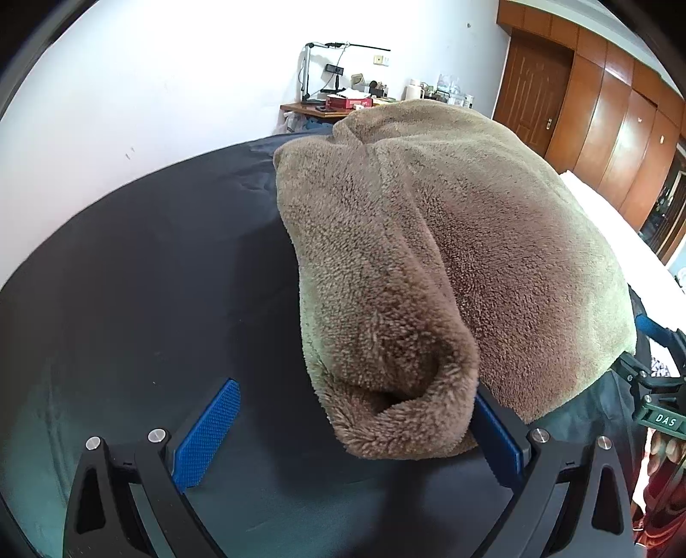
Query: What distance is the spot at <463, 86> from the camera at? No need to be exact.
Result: Roughly 60 in.
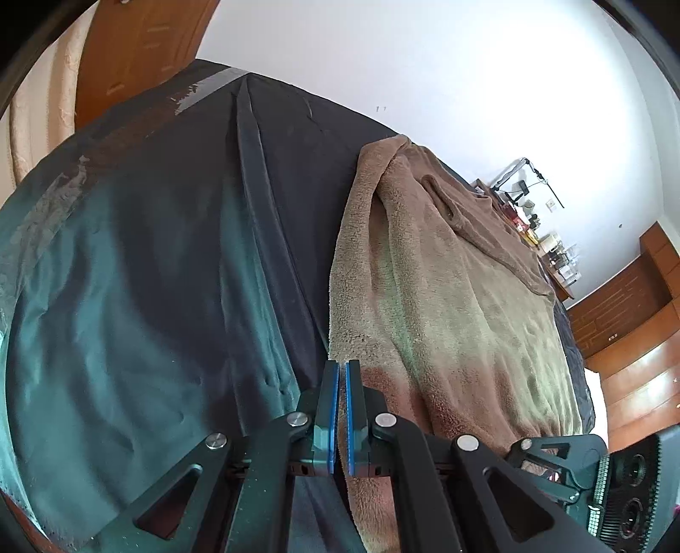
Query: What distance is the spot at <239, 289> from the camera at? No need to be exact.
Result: Roughly 6 in.
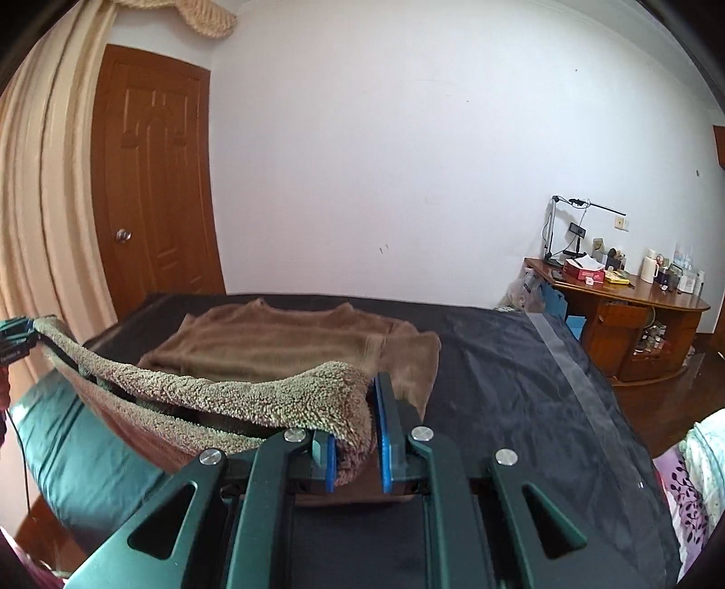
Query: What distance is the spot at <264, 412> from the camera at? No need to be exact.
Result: Roughly 4 in.
